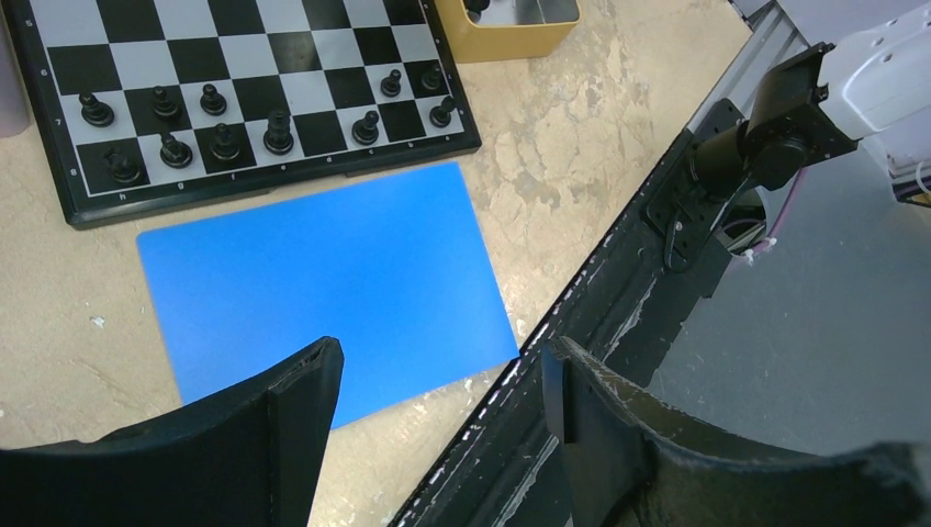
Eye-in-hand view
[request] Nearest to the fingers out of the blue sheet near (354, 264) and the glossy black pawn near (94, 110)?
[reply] The blue sheet
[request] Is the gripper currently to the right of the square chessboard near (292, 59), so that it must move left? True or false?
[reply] True
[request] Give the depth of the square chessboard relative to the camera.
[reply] About 33.7 cm
